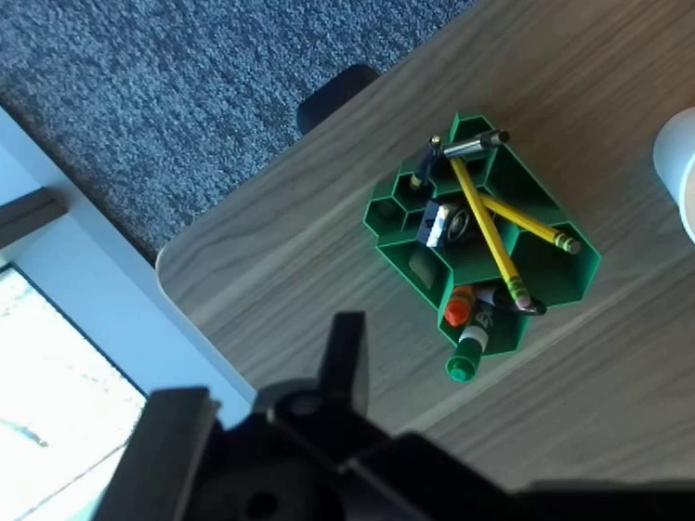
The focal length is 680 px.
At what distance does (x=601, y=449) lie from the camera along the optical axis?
0.521 metres

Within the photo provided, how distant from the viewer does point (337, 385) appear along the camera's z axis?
12.5cm

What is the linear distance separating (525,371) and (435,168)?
183 mm

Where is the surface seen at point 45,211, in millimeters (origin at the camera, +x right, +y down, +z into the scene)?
(-508, -83, 1231)

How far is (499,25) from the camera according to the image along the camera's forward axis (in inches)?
16.77

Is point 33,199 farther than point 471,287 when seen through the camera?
Yes

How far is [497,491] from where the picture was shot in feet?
0.279

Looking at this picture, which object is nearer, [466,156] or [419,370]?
[466,156]

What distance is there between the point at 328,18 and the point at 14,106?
567mm

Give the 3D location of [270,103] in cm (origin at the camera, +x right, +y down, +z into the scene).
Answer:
(-12.8, -26.9, 119.4)

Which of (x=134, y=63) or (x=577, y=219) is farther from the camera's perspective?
(x=134, y=63)

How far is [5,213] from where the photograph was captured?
1.135m

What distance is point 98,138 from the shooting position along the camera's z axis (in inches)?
49.38

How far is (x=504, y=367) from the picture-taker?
1.668ft

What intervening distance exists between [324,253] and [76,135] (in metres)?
0.912

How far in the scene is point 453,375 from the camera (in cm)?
38.8

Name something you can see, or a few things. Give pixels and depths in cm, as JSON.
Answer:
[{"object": "desk", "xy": [627, 412], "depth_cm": 50.6}]

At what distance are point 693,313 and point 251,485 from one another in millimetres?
447
